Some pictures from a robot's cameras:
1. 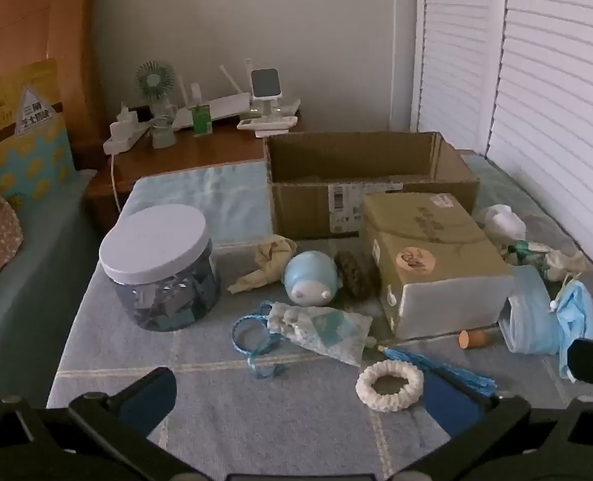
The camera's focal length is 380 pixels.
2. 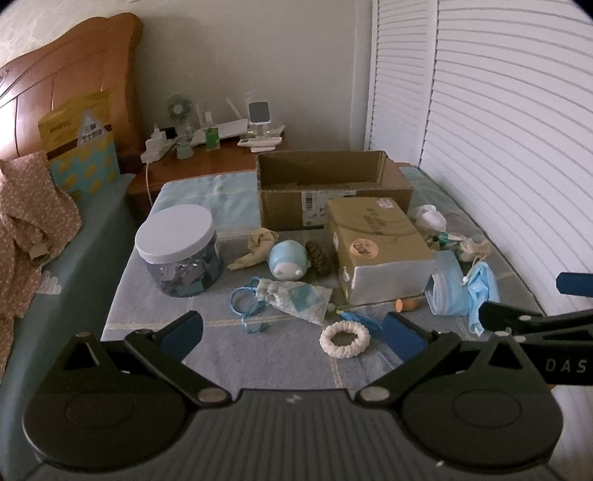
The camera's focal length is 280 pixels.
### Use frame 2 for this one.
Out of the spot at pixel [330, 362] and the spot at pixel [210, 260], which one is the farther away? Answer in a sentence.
That's the spot at pixel [210, 260].

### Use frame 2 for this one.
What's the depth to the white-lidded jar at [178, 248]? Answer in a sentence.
The white-lidded jar at [178, 248] sits about 0.270 m away.

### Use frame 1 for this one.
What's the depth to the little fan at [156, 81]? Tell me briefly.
Close to 0.764 m.

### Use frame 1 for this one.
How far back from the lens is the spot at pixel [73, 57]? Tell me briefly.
Approximately 0.712 m.

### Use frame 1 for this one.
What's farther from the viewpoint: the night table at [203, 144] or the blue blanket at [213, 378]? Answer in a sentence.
My answer is the night table.

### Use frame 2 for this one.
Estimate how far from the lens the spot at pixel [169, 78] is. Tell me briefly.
0.805 m or so.

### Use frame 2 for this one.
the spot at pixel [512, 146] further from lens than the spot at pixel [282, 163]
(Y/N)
N

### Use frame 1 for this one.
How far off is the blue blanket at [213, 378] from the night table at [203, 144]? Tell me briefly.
approx 0.650 m

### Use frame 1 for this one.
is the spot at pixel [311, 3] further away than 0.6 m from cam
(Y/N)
Y

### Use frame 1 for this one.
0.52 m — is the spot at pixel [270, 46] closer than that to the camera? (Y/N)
N

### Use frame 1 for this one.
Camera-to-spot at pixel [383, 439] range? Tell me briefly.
Depth: 0.218 m.

